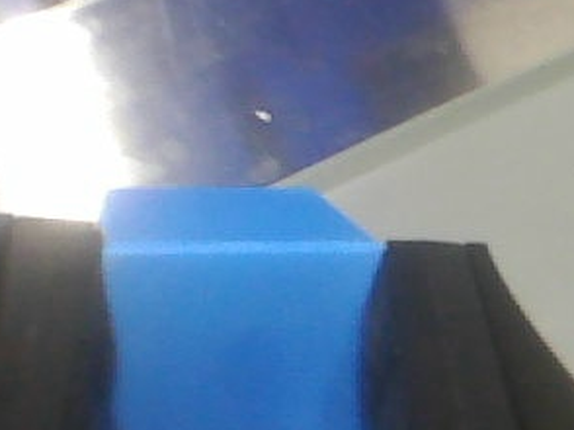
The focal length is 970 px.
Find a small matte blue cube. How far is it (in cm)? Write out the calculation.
Position in the image: (237, 288)
Opposite edges: (117, 356), (359, 361)
Size in the image = sqrt((359 - 117)^2 + (361 - 356)^2) = 242 px
Physical size: about 2.9 cm
Distance from the camera = focal length * physical size / size in the image = 970 * 2.9 / 242 = 11.6 cm
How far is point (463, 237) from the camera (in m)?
0.453
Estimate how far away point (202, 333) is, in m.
0.115
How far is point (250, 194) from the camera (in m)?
0.145
